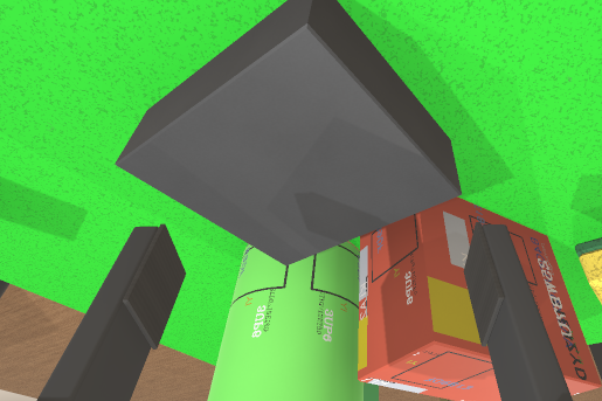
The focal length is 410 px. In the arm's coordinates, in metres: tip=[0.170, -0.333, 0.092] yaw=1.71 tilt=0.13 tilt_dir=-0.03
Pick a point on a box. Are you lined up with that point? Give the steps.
Box: at (296, 136)
Going straight down, the gripper lands at: (330, 164)
Gap right in the image ~ -0.011 m
Gap up in the image ~ 0.014 m
Image right, in the arm's axes = (cos(yaw), sin(yaw)) = (cos(1.71), sin(1.71)) = (-0.139, 0.990)
Image up, in the arm's axes = (-sin(yaw), cos(yaw)) = (-0.990, -0.139)
Move = gap right * image right + gap up * image up = -0.011 * (-0.139, 0.990) + 0.014 * (-0.990, -0.139) = (-0.012, -0.013) m
Target = tip + move = (0.170, -0.333) + (-0.012, -0.013) = (0.158, -0.346) m
Length of the move = sqrt((-0.012)**2 + (-0.013)**2) = 0.018 m
Lined up (within 0.02 m)? 0.018 < 0.02, so yes
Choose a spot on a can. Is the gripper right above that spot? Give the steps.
Can: at (291, 343)
Going straight down, the gripper lands at: (330, 164)
Gap right in the image ~ -0.020 m
Gap up in the image ~ -0.083 m
Image right, in the arm's axes = (cos(yaw), sin(yaw)) = (cos(1.71), sin(1.71)) = (-0.139, 0.990)
Image up, in the arm's axes = (-sin(yaw), cos(yaw)) = (-0.990, -0.139)
Move = gap right * image right + gap up * image up = -0.020 * (-0.139, 0.990) + (-0.083) * (-0.990, -0.139) = (0.085, -0.008) m
Target = tip + move = (0.170, -0.333) + (0.085, -0.008) = (0.255, -0.341) m
Length of the move = sqrt(0.085**2 + (-0.008)**2) = 0.085 m
Lined up (within 0.02 m)? 0.085 >= 0.02, so no
